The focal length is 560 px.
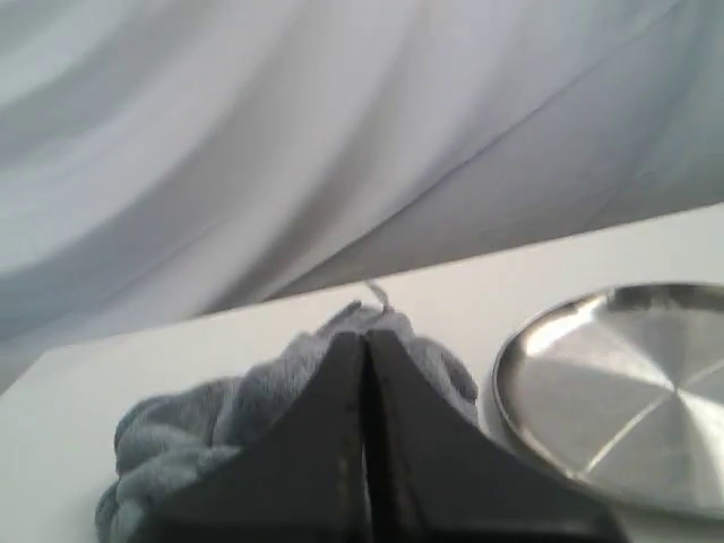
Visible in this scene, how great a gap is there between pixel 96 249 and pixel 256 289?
13.18 inches

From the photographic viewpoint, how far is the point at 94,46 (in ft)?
3.352

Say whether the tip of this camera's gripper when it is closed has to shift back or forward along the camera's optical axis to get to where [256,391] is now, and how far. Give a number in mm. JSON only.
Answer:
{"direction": "forward", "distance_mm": 239}

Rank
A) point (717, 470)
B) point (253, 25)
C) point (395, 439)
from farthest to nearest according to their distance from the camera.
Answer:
point (253, 25) → point (717, 470) → point (395, 439)

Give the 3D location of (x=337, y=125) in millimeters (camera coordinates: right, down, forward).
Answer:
(-44, -237, 1091)

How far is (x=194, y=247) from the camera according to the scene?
46.62 inches

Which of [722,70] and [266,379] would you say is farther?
[722,70]

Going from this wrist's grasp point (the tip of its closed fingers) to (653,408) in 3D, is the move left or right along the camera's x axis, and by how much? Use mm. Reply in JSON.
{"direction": "right", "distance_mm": 206}

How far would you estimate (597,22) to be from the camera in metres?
1.041

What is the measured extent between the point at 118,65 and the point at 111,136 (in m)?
0.137

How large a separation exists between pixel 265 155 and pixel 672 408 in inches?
34.46

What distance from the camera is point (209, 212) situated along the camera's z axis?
45.44 inches

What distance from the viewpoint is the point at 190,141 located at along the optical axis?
108.7cm

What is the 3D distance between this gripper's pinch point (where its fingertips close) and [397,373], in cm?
2.7

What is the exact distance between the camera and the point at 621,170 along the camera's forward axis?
116.5cm

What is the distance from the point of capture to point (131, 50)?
40.42 inches

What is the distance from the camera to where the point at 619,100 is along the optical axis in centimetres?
110.7

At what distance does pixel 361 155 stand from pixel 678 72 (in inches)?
24.93

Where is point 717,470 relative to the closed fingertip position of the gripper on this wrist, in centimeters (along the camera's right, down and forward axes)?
(21.4, 10.3, 22.0)

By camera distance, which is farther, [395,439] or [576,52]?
[576,52]

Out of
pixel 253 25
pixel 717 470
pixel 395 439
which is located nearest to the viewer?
pixel 395 439

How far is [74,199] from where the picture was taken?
1.122 metres

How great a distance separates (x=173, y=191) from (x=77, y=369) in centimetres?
49.2

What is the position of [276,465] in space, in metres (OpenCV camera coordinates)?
(-0.010, 0.026, 0.066)

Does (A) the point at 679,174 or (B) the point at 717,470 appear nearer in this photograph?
(B) the point at 717,470

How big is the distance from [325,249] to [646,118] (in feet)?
2.317

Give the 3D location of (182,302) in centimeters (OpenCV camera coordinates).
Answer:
(-39.3, 12.5, 123.7)
